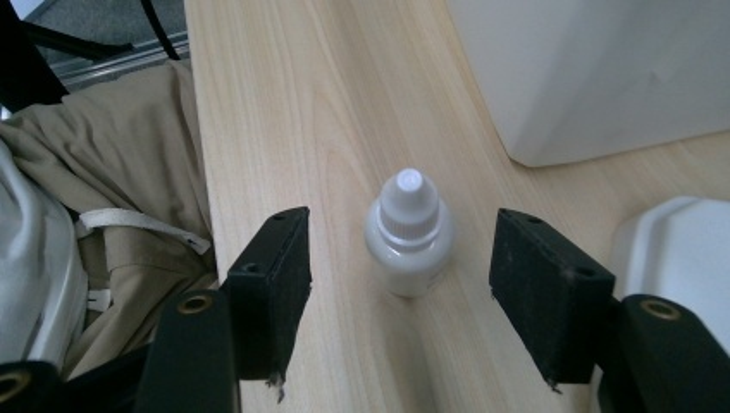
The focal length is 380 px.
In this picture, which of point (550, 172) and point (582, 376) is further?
point (550, 172)

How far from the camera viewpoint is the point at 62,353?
236 mm

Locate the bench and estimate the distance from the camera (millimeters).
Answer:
(293,104), 213 millimeters

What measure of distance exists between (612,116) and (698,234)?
0.176 ft

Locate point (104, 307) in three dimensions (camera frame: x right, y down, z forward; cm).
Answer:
(-18.6, 7.2, 26.5)

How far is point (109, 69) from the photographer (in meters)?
1.111

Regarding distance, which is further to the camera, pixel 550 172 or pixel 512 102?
pixel 550 172

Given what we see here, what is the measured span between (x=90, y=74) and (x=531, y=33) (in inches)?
53.30

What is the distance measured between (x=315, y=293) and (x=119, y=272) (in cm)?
17.4

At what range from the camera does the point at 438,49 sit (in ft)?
0.710

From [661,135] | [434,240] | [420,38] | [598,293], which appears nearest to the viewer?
[598,293]

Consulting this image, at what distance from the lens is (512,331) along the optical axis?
156mm

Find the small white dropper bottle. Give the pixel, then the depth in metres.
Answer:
(408, 236), 0.109 metres

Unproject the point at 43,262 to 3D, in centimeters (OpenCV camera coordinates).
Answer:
(-20.9, 3.7, 24.3)

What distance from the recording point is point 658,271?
135mm

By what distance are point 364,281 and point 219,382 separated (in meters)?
0.123

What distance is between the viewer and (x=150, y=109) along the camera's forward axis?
1.010 feet

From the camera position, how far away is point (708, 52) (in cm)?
11.1

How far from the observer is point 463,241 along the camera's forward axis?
172 mm
